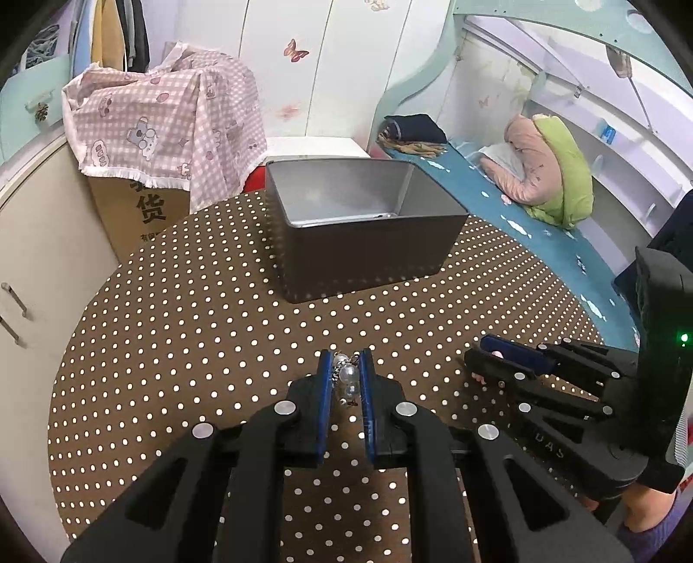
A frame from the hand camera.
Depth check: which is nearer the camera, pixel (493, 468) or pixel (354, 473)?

Pixel (493, 468)

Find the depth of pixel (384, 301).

208 mm

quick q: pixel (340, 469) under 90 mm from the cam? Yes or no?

No

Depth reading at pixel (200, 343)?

158 mm

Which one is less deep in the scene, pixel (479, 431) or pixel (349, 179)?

Pixel (479, 431)

